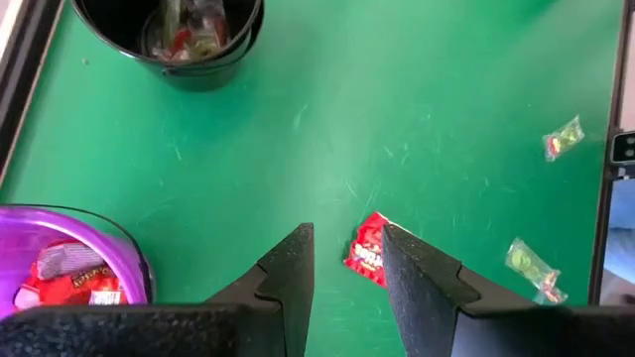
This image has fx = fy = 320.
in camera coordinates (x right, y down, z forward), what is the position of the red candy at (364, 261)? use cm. (5.1, 9.3, 37.3)
